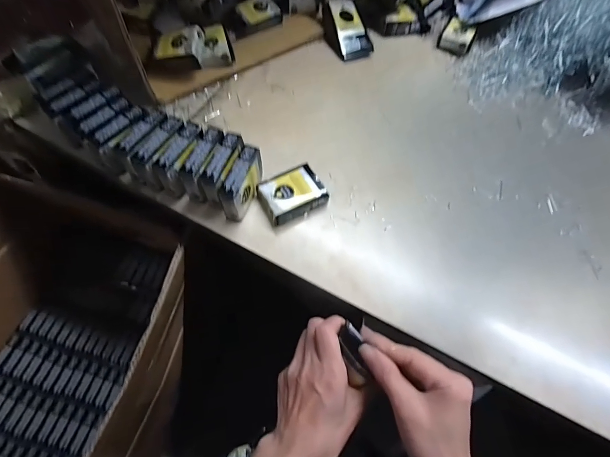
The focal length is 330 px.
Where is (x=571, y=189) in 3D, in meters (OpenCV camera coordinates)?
(0.364, -0.053, 0.455)

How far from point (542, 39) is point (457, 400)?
60.1cm

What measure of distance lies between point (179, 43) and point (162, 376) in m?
0.469

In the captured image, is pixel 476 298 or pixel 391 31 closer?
pixel 476 298

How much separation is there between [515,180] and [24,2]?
0.823 metres

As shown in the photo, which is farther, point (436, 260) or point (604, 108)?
point (604, 108)

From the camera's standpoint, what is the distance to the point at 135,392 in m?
0.389

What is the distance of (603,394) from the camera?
1.143 ft

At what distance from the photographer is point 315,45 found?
54.3 centimetres

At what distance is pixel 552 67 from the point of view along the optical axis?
0.534m

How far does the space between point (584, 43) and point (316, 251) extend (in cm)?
53.0

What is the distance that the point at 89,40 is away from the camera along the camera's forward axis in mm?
496

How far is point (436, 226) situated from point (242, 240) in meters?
0.241

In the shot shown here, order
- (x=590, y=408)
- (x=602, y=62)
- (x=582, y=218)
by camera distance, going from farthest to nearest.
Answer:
(x=602, y=62) > (x=582, y=218) > (x=590, y=408)

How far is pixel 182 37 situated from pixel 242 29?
10.3cm

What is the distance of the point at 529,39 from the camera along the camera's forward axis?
56.0 cm

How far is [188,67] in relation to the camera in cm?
47.5

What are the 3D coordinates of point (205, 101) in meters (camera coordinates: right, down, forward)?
(-0.144, -0.183, 0.481)

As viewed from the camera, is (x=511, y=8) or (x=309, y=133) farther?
(x=511, y=8)

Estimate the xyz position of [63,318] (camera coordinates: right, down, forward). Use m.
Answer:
(-0.469, 0.174, 0.646)

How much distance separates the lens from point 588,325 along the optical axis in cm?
37.6

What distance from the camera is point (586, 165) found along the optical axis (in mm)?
471

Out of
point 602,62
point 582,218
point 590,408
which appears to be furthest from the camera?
point 602,62
